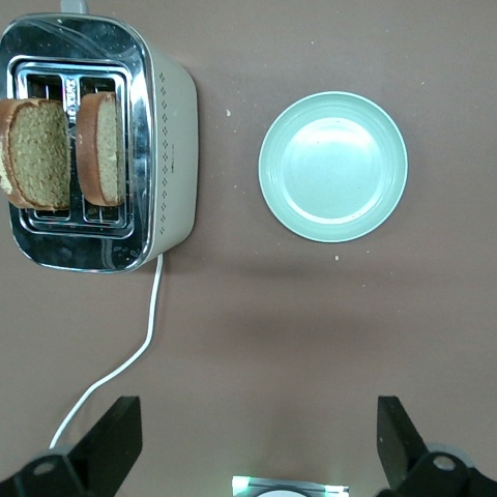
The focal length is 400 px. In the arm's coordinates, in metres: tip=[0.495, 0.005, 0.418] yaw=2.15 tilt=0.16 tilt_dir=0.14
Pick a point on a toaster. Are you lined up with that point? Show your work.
Toaster: pixel (62, 56)
Where the gripper would land: (299, 228)
Gap right in the image ≈ -0.211 m
Gap up in the image ≈ 0.194 m
Image right, in the arm's axes = (cos(yaw), sin(yaw)) = (cos(2.15), sin(2.15)) = (-0.547, 0.837)
Image up, in the arm's axes = (-sin(yaw), cos(yaw)) = (-0.837, -0.547)
Move = gap right * image right + gap up * image up = -0.211 * (-0.547, 0.837) + 0.194 * (-0.837, -0.547) = (-0.047, -0.283) m
Target = tip + move = (0.495, 0.005) + (-0.047, -0.283) = (0.448, -0.278) m
Distance to move = sqrt((-0.047)^2 + (-0.283)^2) = 0.287 m
Lined up (within 0.02 m)? 0.287 >= 0.02, so no
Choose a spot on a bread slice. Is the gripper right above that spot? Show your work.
Bread slice: pixel (28, 128)
Where the gripper would land: (299, 228)
Gap right in the image ≈ -0.239 m
Gap up in the image ≈ 0.129 m
Image right, in the arm's axes = (cos(yaw), sin(yaw)) = (cos(2.15), sin(2.15)) = (-0.547, 0.837)
Image up, in the arm's axes = (-sin(yaw), cos(yaw)) = (-0.837, -0.547)
Move = gap right * image right + gap up * image up = -0.239 * (-0.547, 0.837) + 0.129 * (-0.837, -0.547) = (0.023, -0.271) m
Target = tip + move = (0.495, 0.005) + (0.023, -0.271) = (0.518, -0.266) m
Distance to move = sqrt(0.023^2 + (-0.271)^2) = 0.272 m
Lined up (within 0.02 m)? 0.272 >= 0.02, so no
